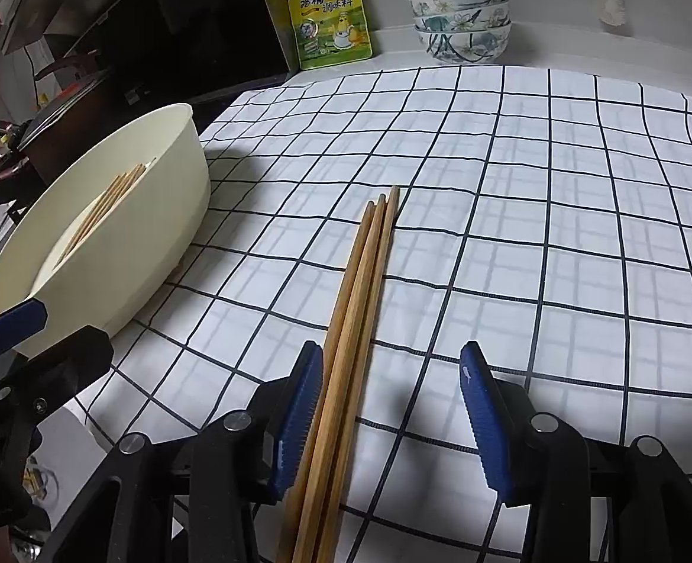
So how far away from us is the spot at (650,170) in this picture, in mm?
189
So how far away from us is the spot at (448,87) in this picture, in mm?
319
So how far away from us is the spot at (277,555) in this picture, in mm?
117
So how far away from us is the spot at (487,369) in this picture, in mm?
99
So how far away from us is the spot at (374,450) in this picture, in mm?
142
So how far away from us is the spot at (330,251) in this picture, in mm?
225
